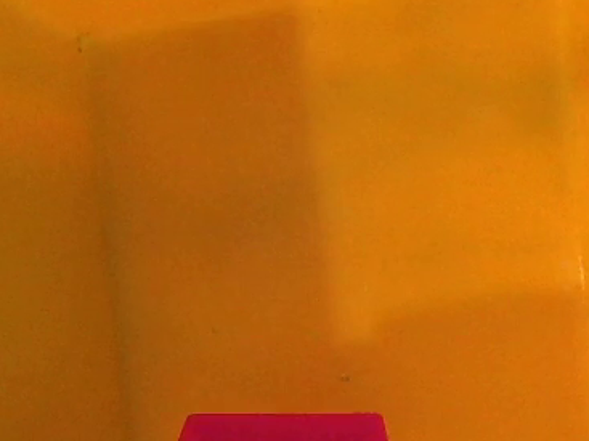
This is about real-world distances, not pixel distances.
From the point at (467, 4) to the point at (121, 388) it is 10.8 centimeters.
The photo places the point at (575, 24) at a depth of 12.2 centimeters.
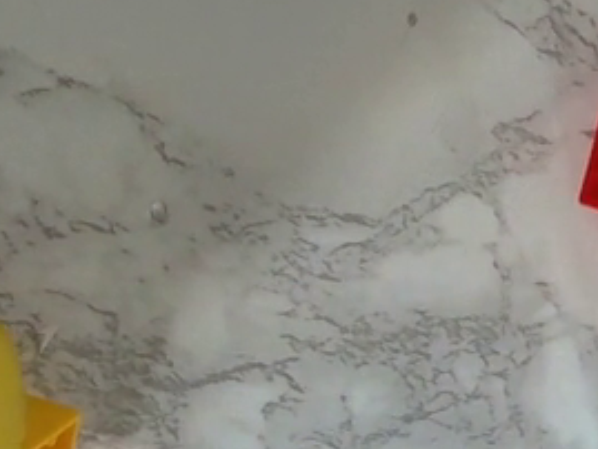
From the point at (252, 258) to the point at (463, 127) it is 5.3 centimeters.
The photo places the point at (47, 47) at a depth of 13.9 centimeters.
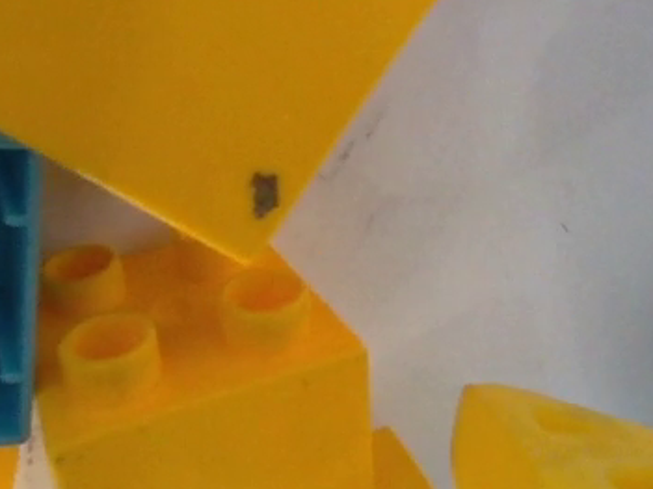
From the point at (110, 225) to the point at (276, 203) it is 3.5 centimeters.
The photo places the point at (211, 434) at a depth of 6.8 centimeters.
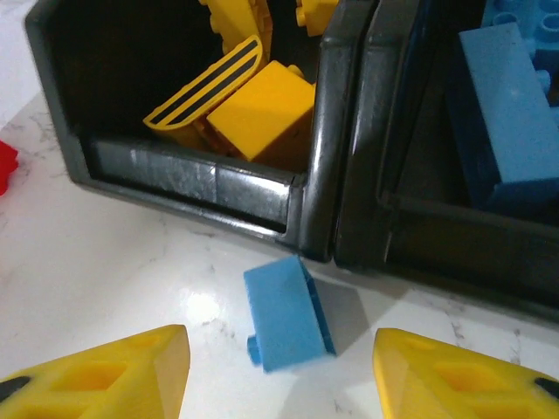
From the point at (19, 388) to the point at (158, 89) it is 14.0 centimeters.
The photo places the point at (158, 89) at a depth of 16.7 centimeters.
